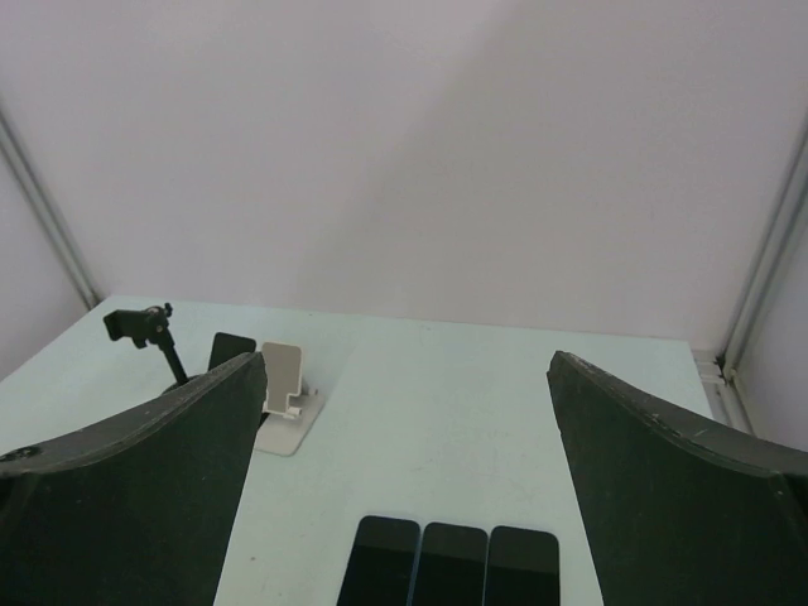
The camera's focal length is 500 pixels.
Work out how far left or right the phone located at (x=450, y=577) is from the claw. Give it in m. 0.042 meters to the right
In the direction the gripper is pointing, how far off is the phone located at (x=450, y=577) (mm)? 19 millimeters
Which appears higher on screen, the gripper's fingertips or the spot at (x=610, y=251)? the spot at (x=610, y=251)
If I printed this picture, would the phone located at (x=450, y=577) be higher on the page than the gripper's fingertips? no
